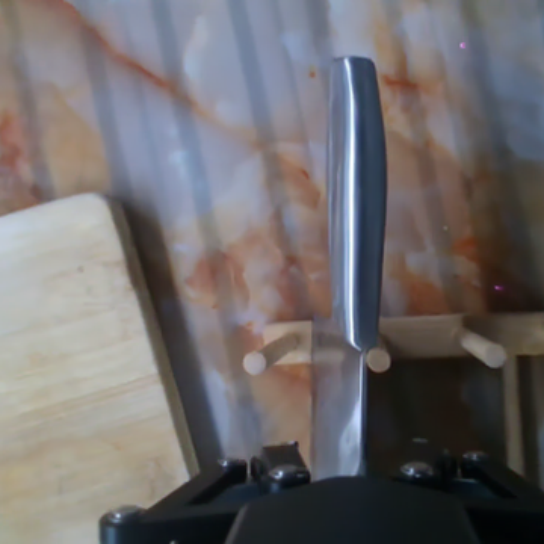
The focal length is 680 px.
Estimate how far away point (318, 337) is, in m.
0.34
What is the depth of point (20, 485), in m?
0.34
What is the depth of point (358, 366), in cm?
26.3
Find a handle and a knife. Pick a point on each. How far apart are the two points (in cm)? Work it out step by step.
Handle: at (354, 141), depth: about 26.7 cm
Knife: at (345, 331), depth: about 27.1 cm
Offset across the image: about 7.5 cm
Depth offset = 27.1 - 26.7 = 0.4 cm
Total distance = sqrt(offset across the image^2 + depth offset^2) = sqrt(7.5^2 + 0.4^2) = 7.5 cm
